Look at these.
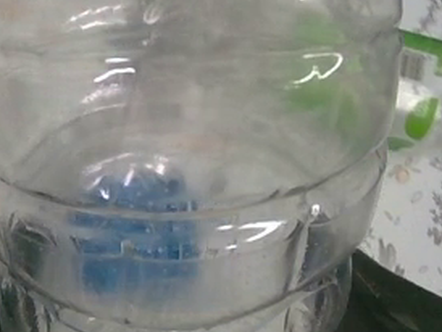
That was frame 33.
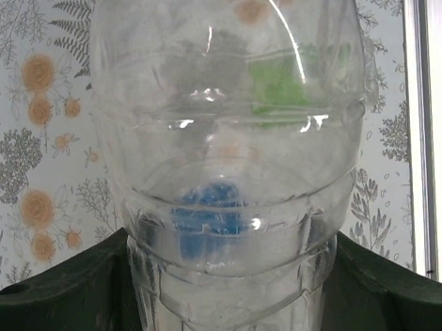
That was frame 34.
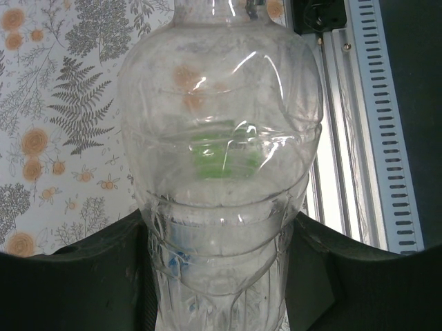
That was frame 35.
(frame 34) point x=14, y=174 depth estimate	40.8cm
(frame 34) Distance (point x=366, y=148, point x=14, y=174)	36.9cm
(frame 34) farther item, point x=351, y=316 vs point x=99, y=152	point x=99, y=152
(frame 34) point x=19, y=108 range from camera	40.8cm
